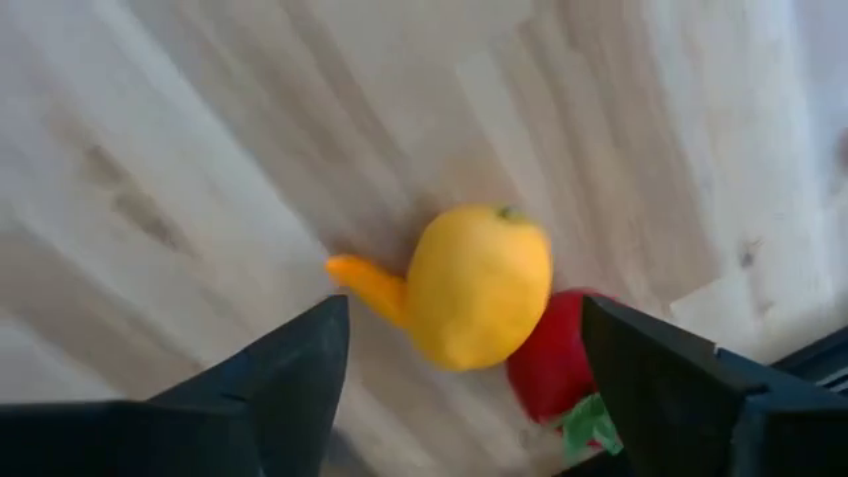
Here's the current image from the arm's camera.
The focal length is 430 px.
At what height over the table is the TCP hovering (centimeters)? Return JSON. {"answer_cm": 9}
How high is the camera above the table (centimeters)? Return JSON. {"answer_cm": 18}
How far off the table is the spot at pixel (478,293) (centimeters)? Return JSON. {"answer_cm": 5}
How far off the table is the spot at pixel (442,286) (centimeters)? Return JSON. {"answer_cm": 4}
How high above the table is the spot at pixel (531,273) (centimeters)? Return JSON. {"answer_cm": 5}
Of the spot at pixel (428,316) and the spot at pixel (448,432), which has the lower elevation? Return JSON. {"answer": "spot at pixel (448,432)"}
